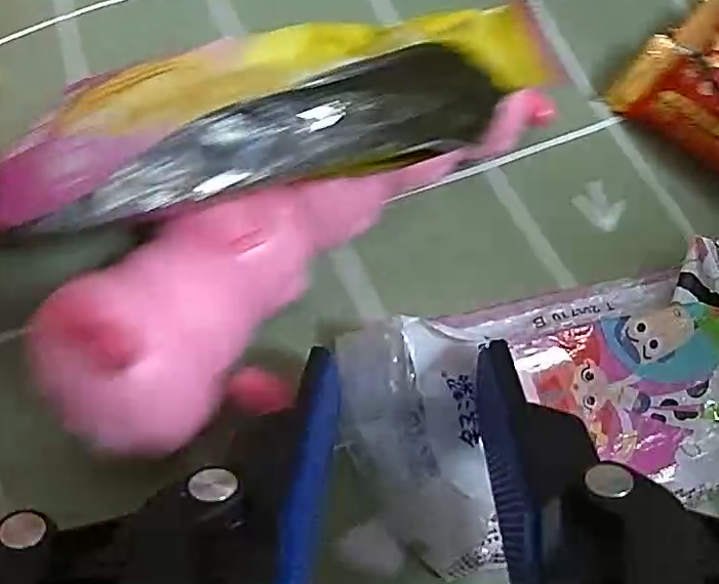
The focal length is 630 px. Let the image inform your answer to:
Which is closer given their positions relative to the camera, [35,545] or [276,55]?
[35,545]

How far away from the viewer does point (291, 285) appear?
0.142 metres

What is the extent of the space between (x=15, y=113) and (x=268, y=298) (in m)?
0.102

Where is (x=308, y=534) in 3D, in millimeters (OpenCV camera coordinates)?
(-8, 35, 85)

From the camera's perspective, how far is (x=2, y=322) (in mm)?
141

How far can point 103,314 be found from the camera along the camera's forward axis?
0.110 m

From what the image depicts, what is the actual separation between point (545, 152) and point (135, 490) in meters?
0.144

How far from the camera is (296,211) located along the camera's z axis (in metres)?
0.138

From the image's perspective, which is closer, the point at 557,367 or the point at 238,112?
the point at 238,112

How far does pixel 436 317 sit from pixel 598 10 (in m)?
0.122

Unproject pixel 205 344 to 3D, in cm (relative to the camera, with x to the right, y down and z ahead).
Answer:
(-3.0, 1.1, 12.2)

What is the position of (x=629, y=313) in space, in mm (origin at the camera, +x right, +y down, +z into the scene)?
(69, 7, 153)

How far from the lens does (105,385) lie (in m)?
0.111

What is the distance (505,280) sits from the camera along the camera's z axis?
0.161 m

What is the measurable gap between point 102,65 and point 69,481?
12.0 cm

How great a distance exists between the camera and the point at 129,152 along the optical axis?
120 mm

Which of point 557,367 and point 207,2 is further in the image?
point 207,2

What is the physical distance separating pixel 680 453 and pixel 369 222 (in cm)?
9.7

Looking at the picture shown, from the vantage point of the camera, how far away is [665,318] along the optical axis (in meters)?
0.152

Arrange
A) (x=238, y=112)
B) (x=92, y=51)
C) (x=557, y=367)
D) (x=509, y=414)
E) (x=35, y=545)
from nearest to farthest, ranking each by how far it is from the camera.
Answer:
(x=35, y=545)
(x=509, y=414)
(x=238, y=112)
(x=557, y=367)
(x=92, y=51)

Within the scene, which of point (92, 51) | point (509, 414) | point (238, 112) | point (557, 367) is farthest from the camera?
point (92, 51)

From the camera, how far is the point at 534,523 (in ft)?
0.258
